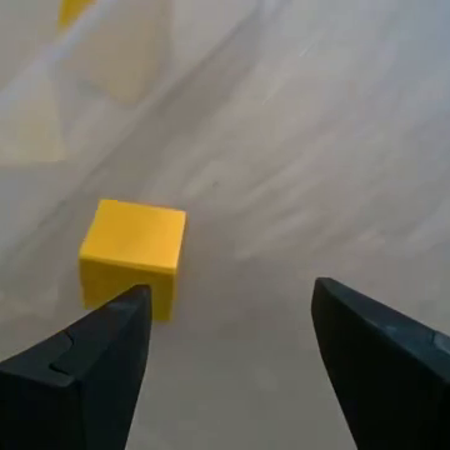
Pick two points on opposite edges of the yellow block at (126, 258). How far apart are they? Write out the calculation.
True span ≈ 2.9 cm
Edge pixels: (79, 251), (178, 266)
Span in pixels = sqrt((178 - 79)^2 + (266 - 251)^2) = 100 px
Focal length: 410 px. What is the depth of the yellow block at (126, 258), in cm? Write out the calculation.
Distance from the camera = focal length * true span / span in pixels = 410 * 2.9 / 100 = 11.9 cm
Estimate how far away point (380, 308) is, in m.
0.085
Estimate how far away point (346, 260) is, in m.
0.145
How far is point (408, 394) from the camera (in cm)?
6.5
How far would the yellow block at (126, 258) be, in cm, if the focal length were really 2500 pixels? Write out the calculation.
Distance from the camera = focal length * true span / span in pixels = 2500 * 2.9 / 100 = 72.5 cm
